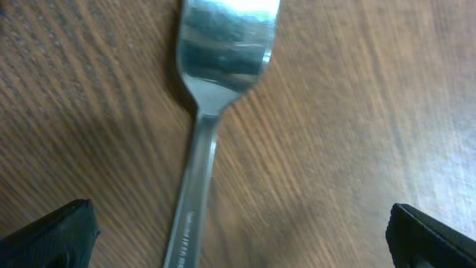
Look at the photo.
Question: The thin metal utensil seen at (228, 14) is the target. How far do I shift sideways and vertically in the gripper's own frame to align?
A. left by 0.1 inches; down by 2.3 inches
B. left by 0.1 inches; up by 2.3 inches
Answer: B

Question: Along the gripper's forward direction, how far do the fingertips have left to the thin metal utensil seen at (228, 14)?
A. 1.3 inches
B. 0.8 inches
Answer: B

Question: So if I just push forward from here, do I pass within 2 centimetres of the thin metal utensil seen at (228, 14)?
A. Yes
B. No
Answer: B

